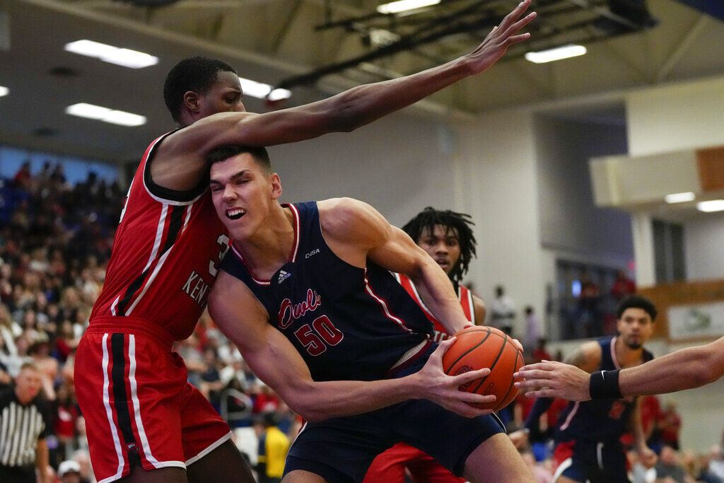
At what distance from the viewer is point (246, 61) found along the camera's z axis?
20.9 meters

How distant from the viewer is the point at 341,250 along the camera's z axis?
4.60 metres

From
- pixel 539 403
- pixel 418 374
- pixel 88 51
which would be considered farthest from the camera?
pixel 88 51

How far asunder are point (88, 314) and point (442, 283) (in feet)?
39.5

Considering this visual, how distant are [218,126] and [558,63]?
69.5 ft

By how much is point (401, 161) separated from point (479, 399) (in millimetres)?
21549

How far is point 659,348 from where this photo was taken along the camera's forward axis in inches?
863

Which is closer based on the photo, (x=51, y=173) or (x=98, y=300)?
(x=98, y=300)

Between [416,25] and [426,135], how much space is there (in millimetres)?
4872

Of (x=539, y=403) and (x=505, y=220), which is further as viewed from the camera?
(x=505, y=220)

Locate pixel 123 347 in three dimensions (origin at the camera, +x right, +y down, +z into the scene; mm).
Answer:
(-1058, 470, 4422)

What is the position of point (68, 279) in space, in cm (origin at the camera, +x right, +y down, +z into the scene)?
(-547, 71, 1859)

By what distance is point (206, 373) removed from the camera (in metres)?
15.2

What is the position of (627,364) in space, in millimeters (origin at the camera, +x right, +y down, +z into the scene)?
(2014, 933, 7562)

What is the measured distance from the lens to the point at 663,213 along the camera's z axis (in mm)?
23344

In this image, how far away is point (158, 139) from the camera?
15.0ft

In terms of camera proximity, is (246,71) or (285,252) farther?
(246,71)

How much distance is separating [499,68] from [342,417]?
840 inches

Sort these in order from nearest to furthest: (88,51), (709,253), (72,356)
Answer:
(72,356) → (88,51) → (709,253)

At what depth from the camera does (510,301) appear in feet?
79.1

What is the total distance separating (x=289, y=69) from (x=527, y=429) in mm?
15346

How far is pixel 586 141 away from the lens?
27.0m

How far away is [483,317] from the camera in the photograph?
22.1 feet
